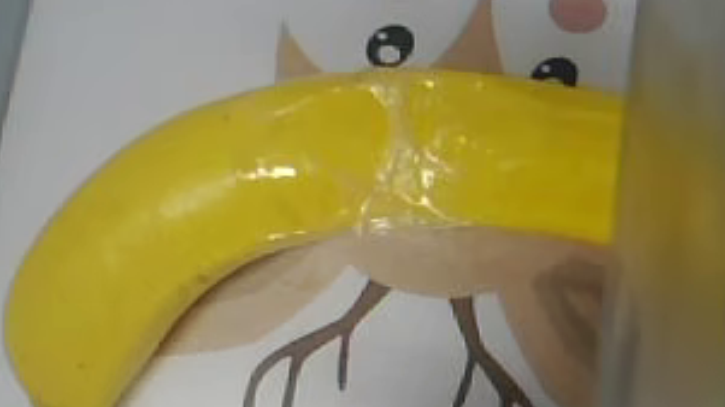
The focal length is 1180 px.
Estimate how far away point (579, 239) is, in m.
0.271
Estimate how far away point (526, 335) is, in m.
0.270
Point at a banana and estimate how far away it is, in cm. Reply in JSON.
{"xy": [287, 164], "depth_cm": 23.9}
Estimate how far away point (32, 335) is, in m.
0.245
